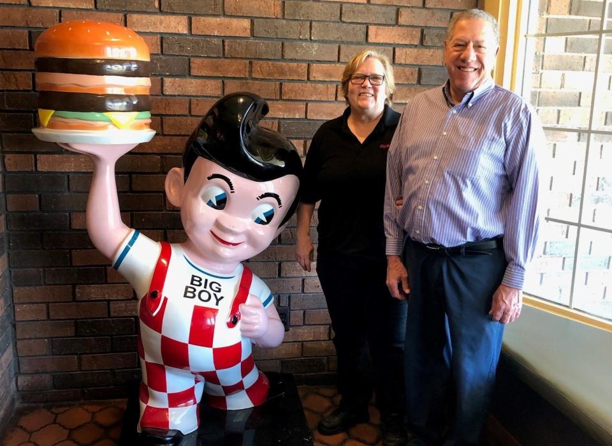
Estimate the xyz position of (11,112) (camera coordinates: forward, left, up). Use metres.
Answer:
(2.12, 1.13, 0.42)

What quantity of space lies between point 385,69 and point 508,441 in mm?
1463

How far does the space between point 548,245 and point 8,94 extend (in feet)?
7.34

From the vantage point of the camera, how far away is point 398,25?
2.32 metres

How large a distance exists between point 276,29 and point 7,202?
1272mm

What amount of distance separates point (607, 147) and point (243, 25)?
4.87 ft

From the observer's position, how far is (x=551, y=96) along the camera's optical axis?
228 cm

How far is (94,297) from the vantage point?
232 cm

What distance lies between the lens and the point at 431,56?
2.37 metres

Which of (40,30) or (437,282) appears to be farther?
(40,30)

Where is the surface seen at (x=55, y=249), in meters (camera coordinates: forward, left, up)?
(2.25, 1.02, -0.11)

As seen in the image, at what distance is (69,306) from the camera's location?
2312mm

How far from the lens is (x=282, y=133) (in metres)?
2.33

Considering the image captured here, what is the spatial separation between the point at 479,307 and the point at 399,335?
16.1 inches

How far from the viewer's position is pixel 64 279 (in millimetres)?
2283

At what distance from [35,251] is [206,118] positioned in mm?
1013

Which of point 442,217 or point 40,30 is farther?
point 40,30

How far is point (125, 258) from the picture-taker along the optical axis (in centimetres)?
180

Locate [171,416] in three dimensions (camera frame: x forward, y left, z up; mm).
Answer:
(1897, 463, -665)

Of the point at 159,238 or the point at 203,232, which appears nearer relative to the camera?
the point at 203,232

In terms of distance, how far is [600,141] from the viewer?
6.96 ft
